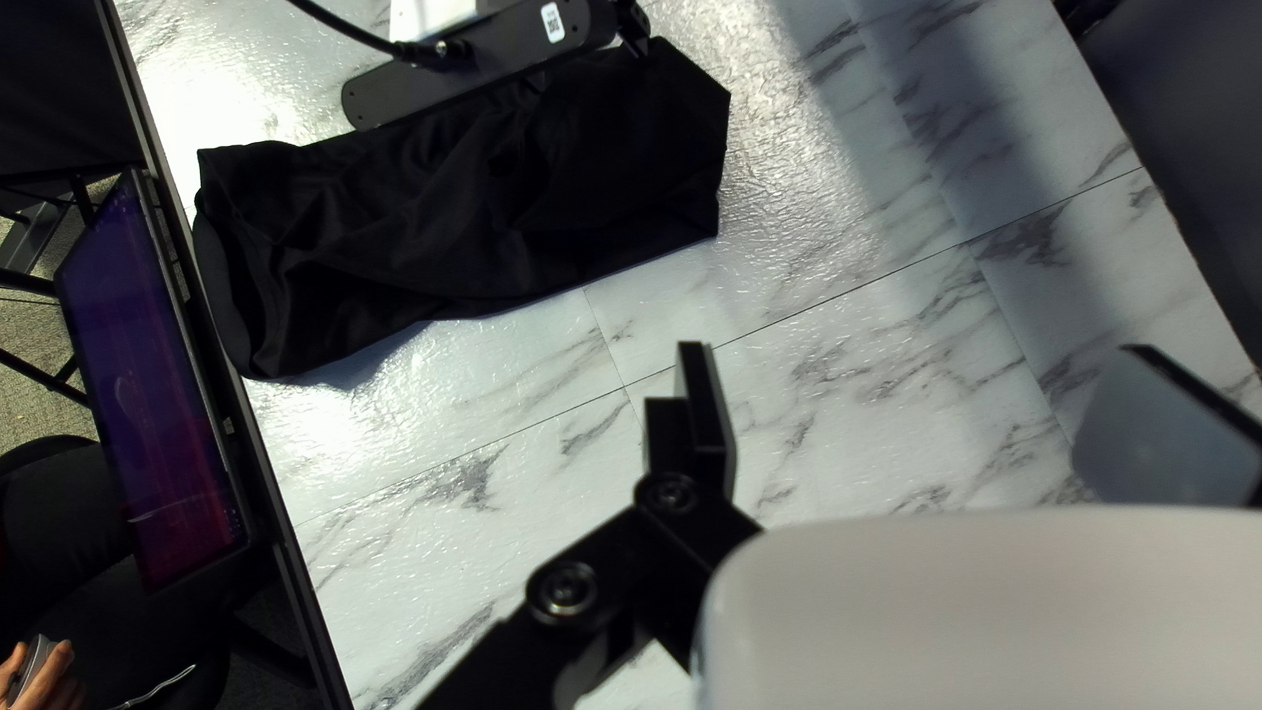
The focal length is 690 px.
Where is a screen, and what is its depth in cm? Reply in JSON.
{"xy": [145, 395], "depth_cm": 61.6}
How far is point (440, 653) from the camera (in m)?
0.566
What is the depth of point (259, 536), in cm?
60.9
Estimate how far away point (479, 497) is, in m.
0.578
